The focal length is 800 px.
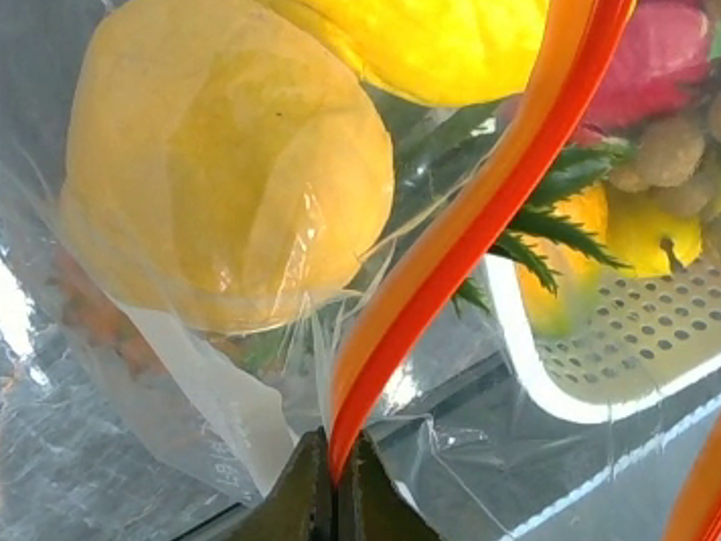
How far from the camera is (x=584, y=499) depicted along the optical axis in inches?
20.65

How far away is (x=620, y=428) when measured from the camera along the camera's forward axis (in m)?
0.511

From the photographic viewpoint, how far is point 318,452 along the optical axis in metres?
0.128

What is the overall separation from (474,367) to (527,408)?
0.174ft

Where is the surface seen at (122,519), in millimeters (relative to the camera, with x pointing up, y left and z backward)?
(-121, 115, -373)

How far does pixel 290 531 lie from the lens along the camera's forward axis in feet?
0.305

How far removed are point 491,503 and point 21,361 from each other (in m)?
0.294

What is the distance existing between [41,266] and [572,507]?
37.6 centimetres

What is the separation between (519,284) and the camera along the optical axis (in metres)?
0.315

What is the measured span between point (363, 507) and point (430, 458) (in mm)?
356

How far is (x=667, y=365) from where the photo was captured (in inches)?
15.15

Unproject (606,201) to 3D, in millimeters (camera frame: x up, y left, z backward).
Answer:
(29, -107, -350)

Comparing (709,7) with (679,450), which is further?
(679,450)

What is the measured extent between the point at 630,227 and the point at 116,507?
0.270m

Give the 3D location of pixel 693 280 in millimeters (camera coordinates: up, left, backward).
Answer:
(-6, -178, -429)

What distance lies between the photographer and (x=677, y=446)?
1.801ft

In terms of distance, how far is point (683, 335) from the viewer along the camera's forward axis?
399 millimetres

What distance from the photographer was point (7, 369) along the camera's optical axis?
0.323m

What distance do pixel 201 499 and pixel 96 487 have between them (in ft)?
0.178
